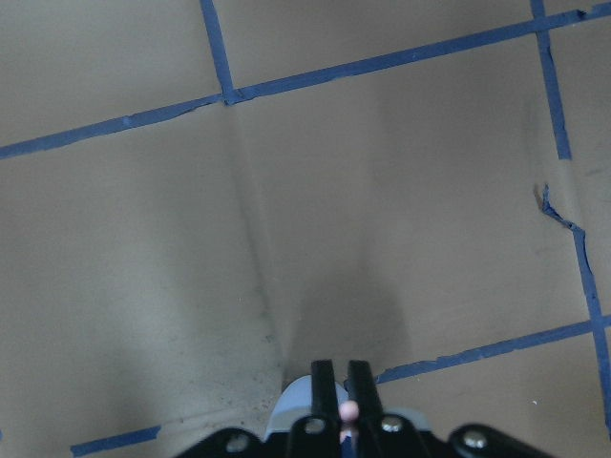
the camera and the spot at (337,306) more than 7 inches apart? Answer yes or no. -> Yes
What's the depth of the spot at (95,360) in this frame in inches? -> Approx. 13.5 inches
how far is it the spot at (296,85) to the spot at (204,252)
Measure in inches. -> Approx. 5.7 inches
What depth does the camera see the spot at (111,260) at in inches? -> Approx. 13.3 inches
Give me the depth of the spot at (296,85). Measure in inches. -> Approx. 13.0 inches
